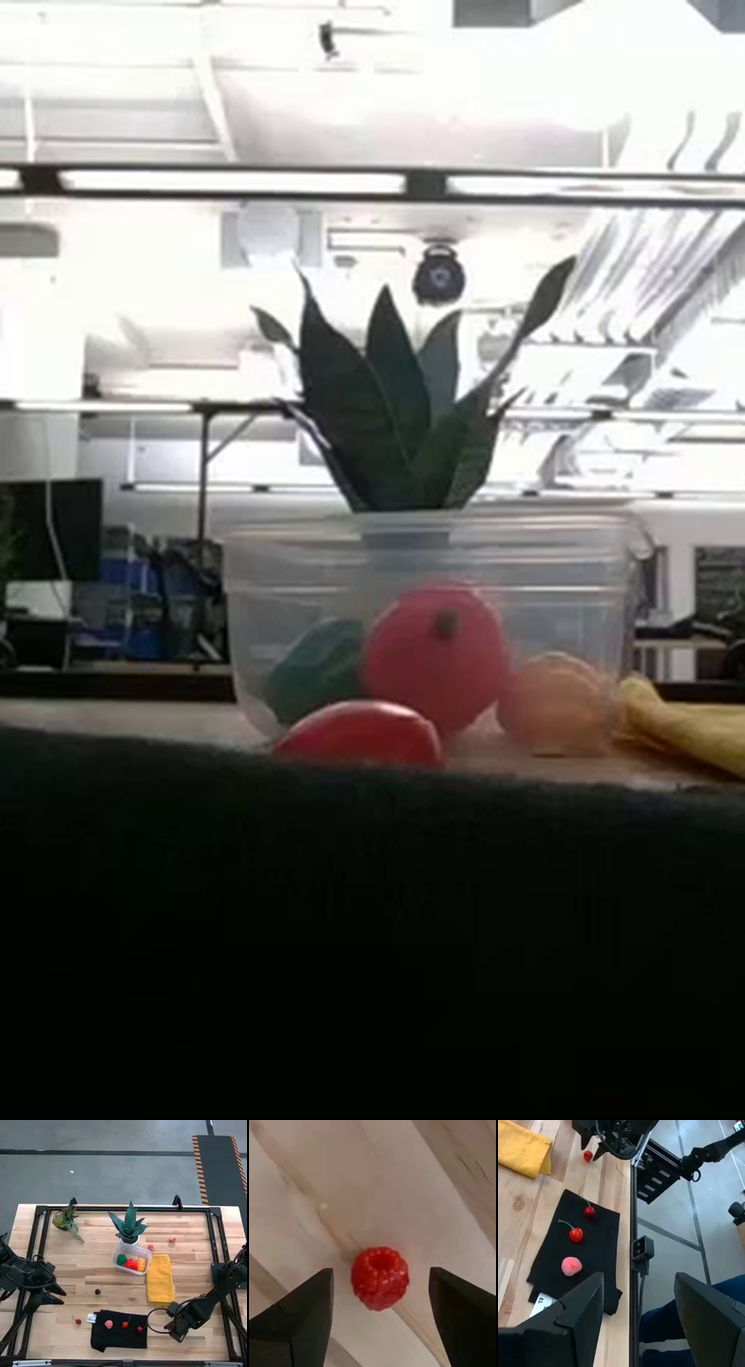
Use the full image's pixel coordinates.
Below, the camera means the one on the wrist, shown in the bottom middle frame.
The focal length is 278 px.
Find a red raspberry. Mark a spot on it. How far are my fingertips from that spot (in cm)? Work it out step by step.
Where the fingertips would meet: pixel (385, 1279), depth ≈ 10.9 cm
Red raspberry: pixel (380, 1276), depth ≈ 10.6 cm
Forward = object depth - fingertip depth = 10.6 - 10.9 = -0.3 cm
Right of the fingertips ≈ -0.2 cm
Down from the fingertips ≈ -0.1 cm
Total distance = sqrt(forward^2 + right^2 + down^2) = sqrt((-0.3)^2 + (-0.2)^2 + (-0.1)^2) = 0.4 cm
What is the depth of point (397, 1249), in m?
0.121
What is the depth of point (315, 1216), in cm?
11.7
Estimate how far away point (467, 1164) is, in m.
0.103
